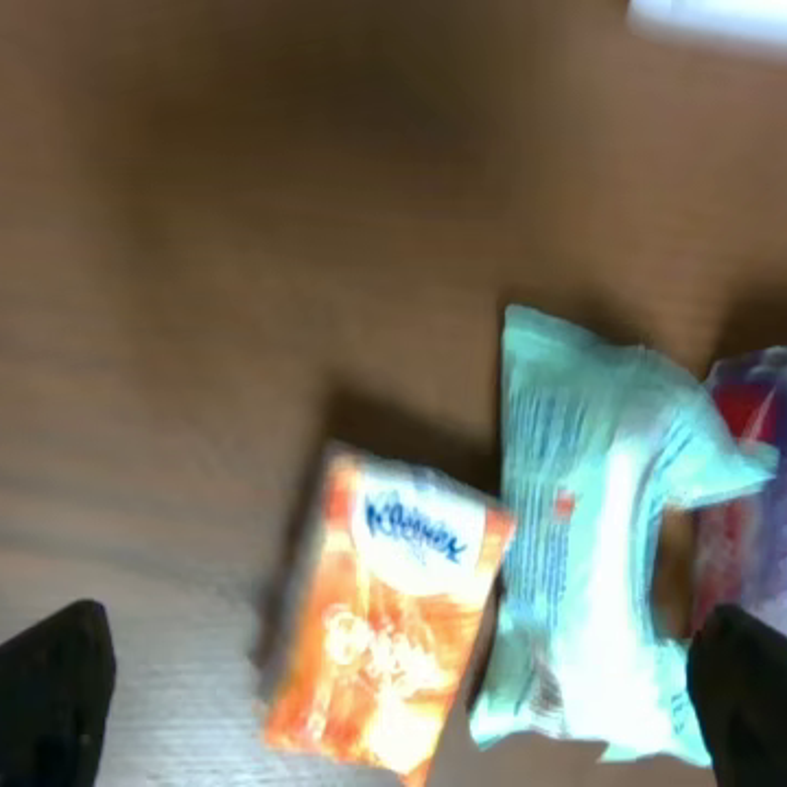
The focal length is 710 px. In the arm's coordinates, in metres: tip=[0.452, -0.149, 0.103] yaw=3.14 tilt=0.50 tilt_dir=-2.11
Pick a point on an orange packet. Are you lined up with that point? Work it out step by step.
Orange packet: pixel (414, 534)
Going straight down, the gripper lands at: (289, 504)
Gap right in the image ≈ 0.026 m
Gap up in the image ≈ -0.003 m
Image right, in the arm's axes = (cos(yaw), sin(yaw)) = (cos(3.14), sin(3.14)) = (-1.000, 0.002)
Image up, in the arm's axes = (-sin(yaw), cos(yaw)) = (-0.002, -1.000)
Move = gap right · image right + gap up · image up = 0.026 · (-1.000, 0.002) + (-0.003) · (-0.002, -1.000) = (-0.026, 0.003) m
New position = tip + move = (0.452, -0.149) + (-0.026, 0.003) = (0.426, -0.146) m
Distance to move = √((-0.026)² + 0.003²) = 0.026 m
Lined up (within 0.02 m)? 0.026 ≥ 0.02, so no
